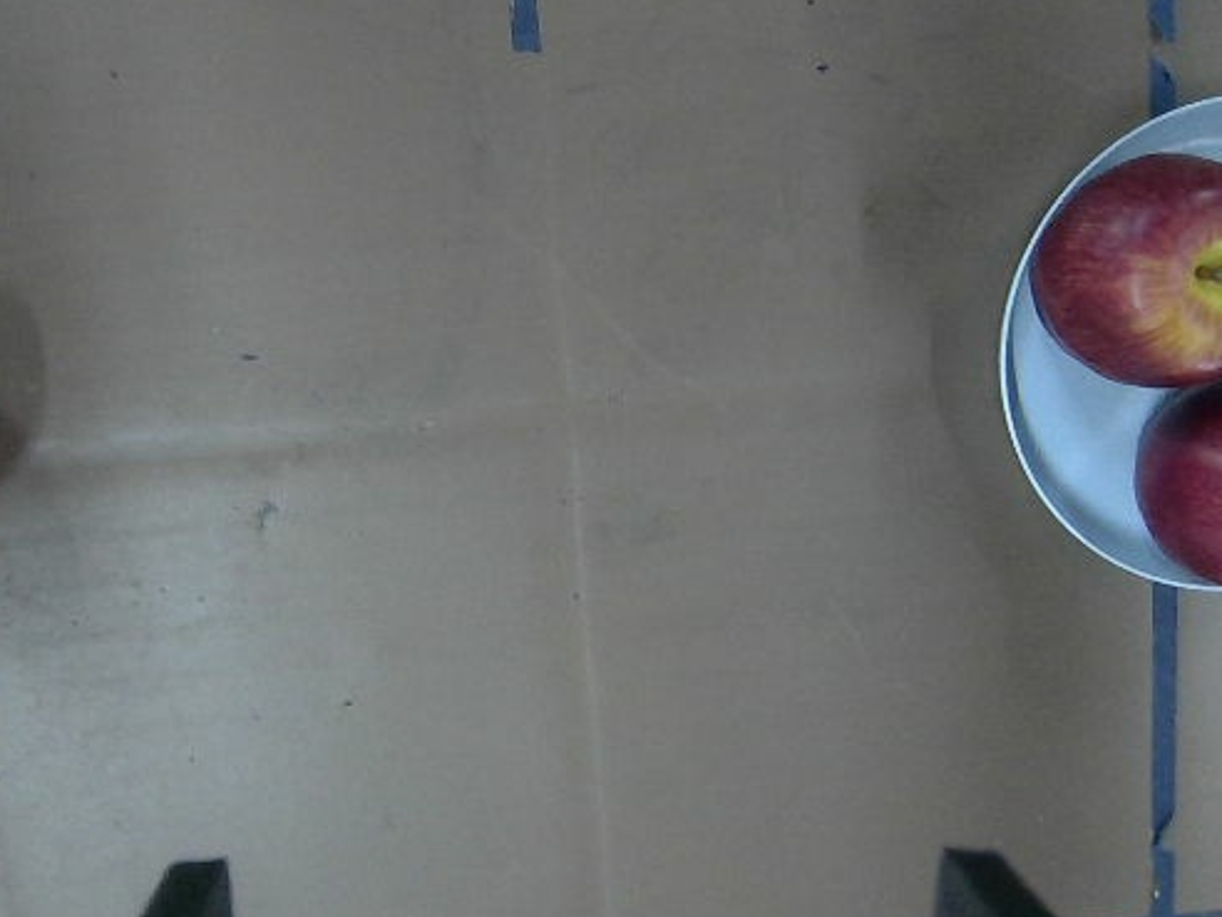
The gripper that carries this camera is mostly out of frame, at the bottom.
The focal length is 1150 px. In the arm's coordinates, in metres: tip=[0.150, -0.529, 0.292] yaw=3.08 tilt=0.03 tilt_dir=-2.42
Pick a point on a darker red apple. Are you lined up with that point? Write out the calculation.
Darker red apple: at (1208, 480)
Spot straight below the gripper: (513, 557)
Gap right in the picture: about 0.241 m
Gap up in the picture: about 0.029 m
Picture right, in the arm's axes = (cos(yaw), sin(yaw)) = (cos(3.08), sin(3.08)) = (-0.998, 0.062)
Picture up, in the arm's axes = (-sin(yaw), cos(yaw)) = (-0.062, -0.998)
Move = gap right * picture right + gap up * picture up = 0.241 * (-0.998, 0.062) + 0.029 * (-0.062, -0.998) = (-0.242, -0.014) m
New position = tip + move = (0.150, -0.529) + (-0.242, -0.014) = (-0.092, -0.543) m
Length of the move = sqrt((-0.242)^2 + (-0.014)^2) = 0.242 m
Lined up (within 0.02 m)? 0.242 >= 0.02, so no
